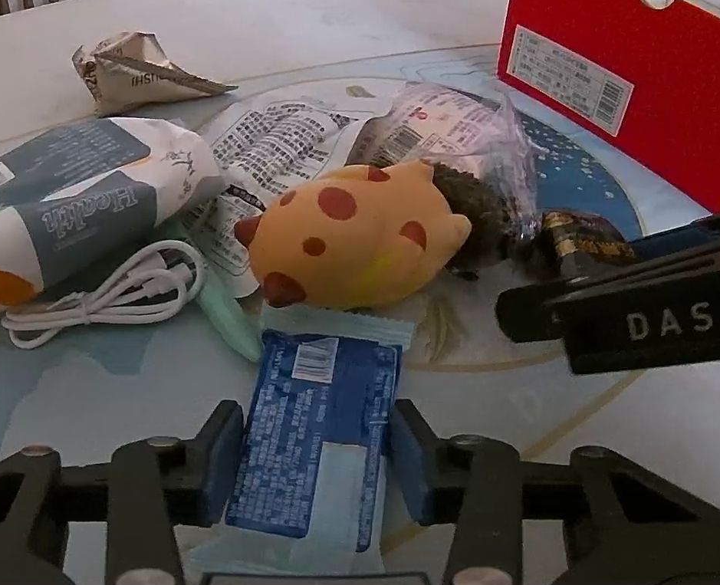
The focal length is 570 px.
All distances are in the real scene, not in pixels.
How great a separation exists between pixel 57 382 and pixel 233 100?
21.3cm

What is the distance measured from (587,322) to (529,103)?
0.930 ft

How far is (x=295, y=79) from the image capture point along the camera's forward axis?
1.151 ft

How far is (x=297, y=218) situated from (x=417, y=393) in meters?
0.067

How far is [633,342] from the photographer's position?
11.2 cm

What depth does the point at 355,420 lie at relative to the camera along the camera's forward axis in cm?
15.7

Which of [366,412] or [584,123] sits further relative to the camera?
[584,123]

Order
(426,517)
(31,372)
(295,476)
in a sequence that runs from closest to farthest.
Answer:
(426,517) → (295,476) → (31,372)

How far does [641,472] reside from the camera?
0.281 ft

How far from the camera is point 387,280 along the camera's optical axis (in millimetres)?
179

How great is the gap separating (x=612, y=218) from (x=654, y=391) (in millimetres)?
110

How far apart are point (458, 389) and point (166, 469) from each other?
0.110 m

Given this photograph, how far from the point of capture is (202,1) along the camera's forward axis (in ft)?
1.545

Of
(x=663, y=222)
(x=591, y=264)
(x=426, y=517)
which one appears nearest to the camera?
(x=426, y=517)

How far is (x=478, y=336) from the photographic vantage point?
0.203 m

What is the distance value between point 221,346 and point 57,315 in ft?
0.189

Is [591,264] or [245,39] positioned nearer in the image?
[591,264]

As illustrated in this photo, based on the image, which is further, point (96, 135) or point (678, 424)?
point (96, 135)

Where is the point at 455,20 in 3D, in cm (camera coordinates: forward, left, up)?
(49.0, -9.3, 25.3)

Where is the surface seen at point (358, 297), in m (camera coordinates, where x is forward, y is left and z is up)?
(0.180, 0.000, -0.002)

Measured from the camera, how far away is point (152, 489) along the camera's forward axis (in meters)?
0.082

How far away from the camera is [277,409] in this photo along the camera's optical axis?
0.513 ft

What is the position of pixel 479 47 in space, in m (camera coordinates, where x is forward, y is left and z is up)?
(0.437, -0.101, 0.200)
